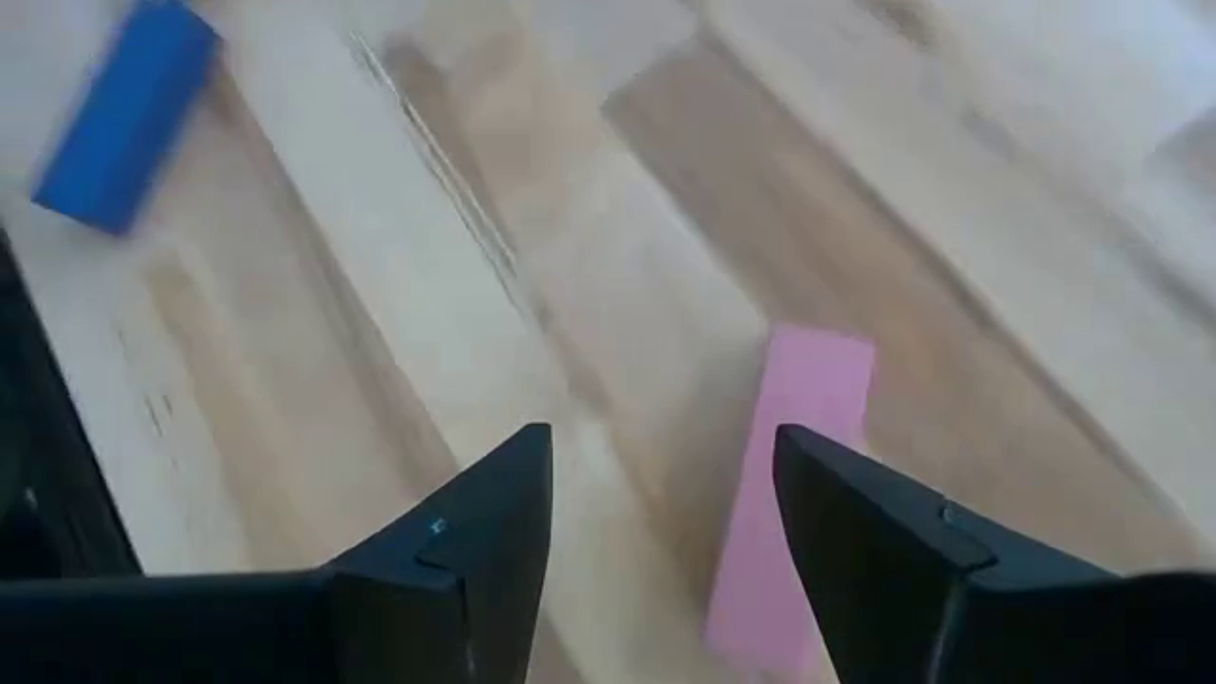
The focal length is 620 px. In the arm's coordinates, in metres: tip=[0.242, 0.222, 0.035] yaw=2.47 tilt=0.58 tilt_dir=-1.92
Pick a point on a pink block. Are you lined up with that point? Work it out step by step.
Pink block: at (760, 540)
Spot straight below the gripper: (701, 451)
Gap right in the image ≈ 0.014 m
Gap up in the image ≈ -0.021 m
Image right, in the arm's axes = (cos(yaw), sin(yaw)) = (cos(2.47), sin(2.47)) = (-0.783, 0.622)
Image up, in the arm's axes = (-sin(yaw), cos(yaw)) = (-0.622, -0.783)
Move = gap right · image right + gap up · image up = 0.014 · (-0.783, 0.622) + (-0.021) · (-0.622, -0.783) = (0.002, 0.025) m
New position = tip + move = (0.242, 0.222) + (0.002, 0.025) = (0.244, 0.247) m
Length of the move = √(0.002² + 0.025²) = 0.025 m
Lined up (within 0.02 m)? 0.025 ≥ 0.02, so no
